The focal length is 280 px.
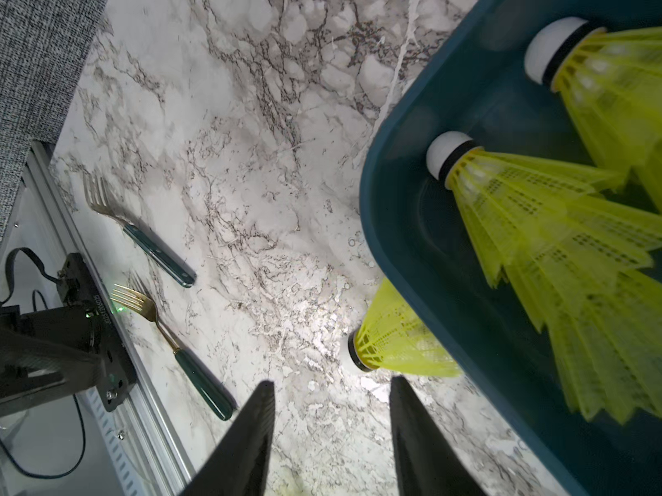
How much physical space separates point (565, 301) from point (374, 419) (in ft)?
0.479

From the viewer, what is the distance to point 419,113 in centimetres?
12.8

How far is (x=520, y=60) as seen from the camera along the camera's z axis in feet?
0.475

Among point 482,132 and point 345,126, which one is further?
point 345,126

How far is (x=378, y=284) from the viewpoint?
0.200 meters

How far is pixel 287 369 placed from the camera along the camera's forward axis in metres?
0.237

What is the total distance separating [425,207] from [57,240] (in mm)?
536

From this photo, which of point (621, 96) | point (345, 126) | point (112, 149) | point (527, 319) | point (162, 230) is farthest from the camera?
point (112, 149)

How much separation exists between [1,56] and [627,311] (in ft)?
2.218

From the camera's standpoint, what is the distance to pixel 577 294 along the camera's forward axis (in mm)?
110

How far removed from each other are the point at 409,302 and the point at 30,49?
1.967ft

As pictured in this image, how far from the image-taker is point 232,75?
256 mm

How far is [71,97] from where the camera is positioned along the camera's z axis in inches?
17.58

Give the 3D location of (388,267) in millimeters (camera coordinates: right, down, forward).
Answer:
(26, 8, 127)

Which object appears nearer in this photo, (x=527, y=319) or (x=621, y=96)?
(x=621, y=96)

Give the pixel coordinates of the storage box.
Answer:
[394, 215]

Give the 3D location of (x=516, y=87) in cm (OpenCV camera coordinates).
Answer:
(10.2, -8.3, 15.1)

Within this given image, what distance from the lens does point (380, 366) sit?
0.540ft
